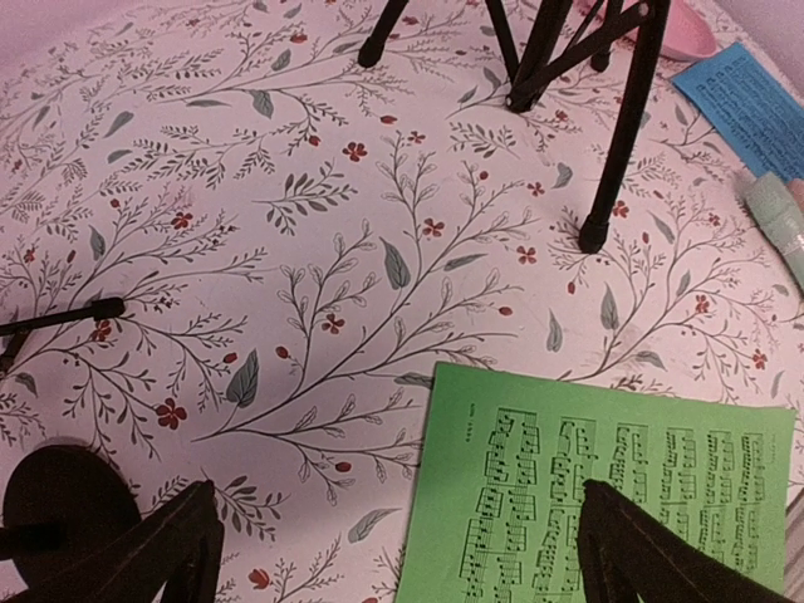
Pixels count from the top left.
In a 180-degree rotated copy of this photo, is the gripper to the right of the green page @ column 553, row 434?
Yes.
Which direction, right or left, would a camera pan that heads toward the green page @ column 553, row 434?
Right.
